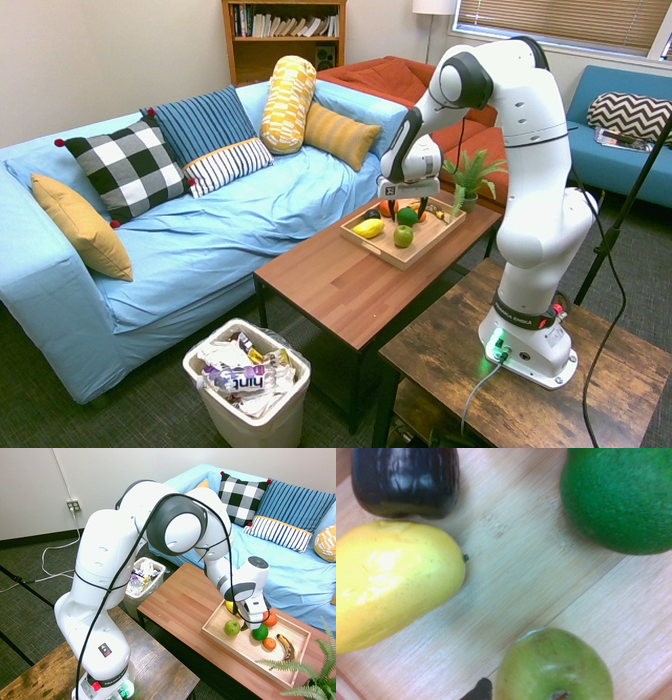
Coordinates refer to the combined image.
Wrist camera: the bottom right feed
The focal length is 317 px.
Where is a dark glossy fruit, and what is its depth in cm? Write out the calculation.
Location: (404, 479)
Opposite edges: (352, 483), (459, 483)
Size in the image = 459 - 352 = 107 px
True size ≈ 5.8 cm
Depth = focal length * true size / size in the image = 317 * 5.8 / 107 = 17.2 cm
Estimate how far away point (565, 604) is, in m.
0.231
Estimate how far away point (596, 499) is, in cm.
17.2
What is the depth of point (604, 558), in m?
0.232
